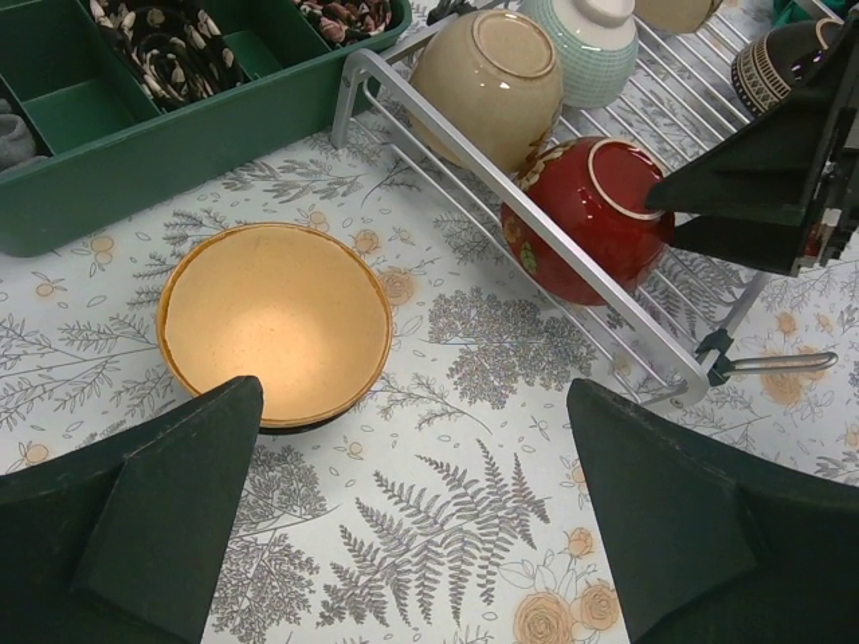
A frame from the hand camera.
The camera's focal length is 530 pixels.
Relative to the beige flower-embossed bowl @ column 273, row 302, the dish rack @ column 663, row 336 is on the right in the image.
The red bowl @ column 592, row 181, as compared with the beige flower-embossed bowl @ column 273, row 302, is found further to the right in the image.
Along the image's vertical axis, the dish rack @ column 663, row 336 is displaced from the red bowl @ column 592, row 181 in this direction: down.
